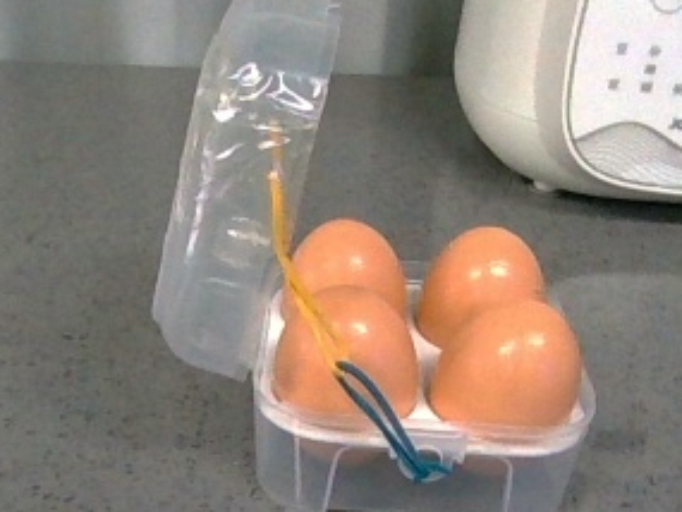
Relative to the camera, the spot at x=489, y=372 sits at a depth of 26.2 cm.
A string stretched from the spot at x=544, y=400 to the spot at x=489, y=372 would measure 1.7 cm.
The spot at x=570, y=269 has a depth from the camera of 44.9 cm.
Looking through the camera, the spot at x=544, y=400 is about 26.2 cm away.
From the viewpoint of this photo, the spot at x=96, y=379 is 33.0 cm away.
